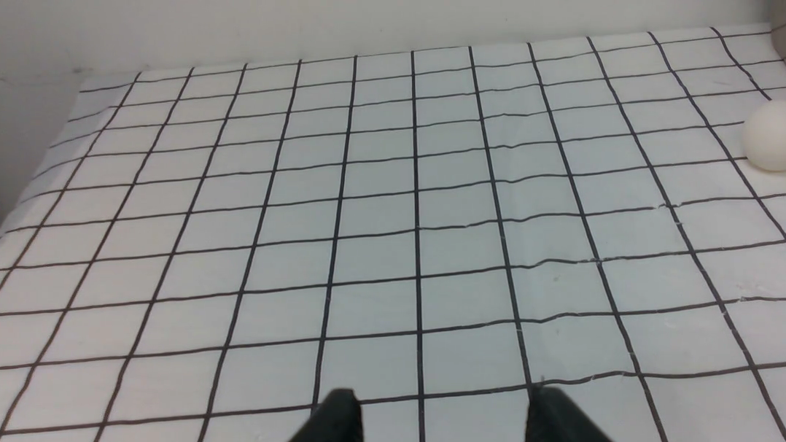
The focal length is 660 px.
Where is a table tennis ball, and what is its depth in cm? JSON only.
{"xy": [781, 126], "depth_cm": 36.7}
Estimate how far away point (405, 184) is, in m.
0.418
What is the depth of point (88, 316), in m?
0.355
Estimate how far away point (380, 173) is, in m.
0.429
